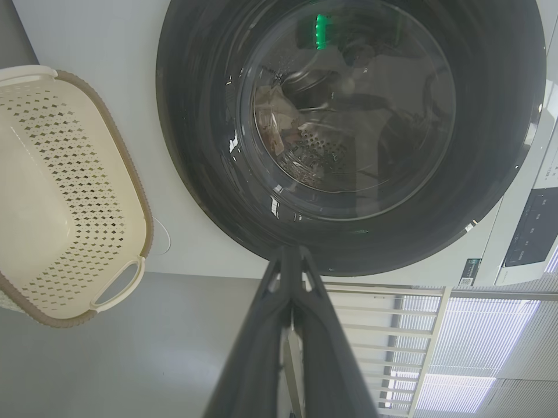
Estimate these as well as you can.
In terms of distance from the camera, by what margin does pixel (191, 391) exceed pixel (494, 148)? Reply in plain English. Relative to the camera, pixel (191, 391) is deeper than pixel (494, 148) by 523 mm.
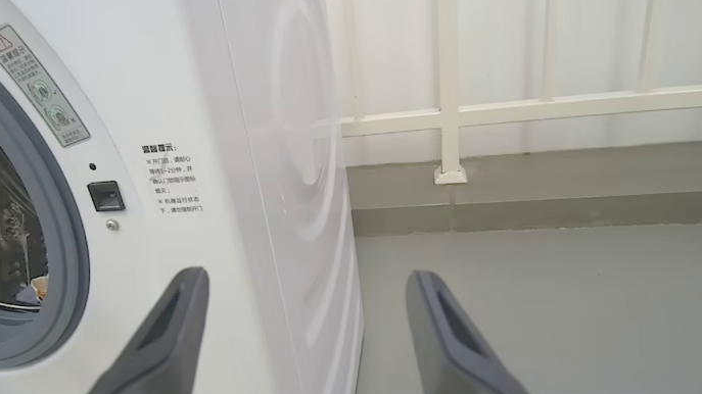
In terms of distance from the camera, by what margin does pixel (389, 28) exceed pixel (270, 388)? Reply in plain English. Relative to the camera, pixel (389, 28) is deeper than pixel (270, 388) by 701 mm.
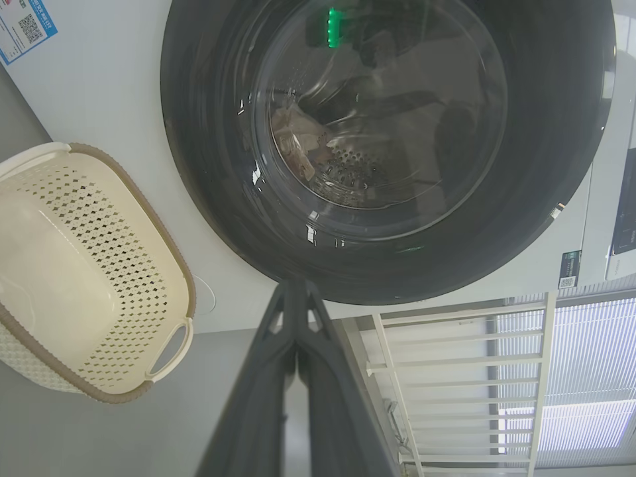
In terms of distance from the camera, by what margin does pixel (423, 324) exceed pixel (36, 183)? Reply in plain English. Relative to the camera, pixel (423, 324) is deeper than pixel (36, 183) by 1161 mm.
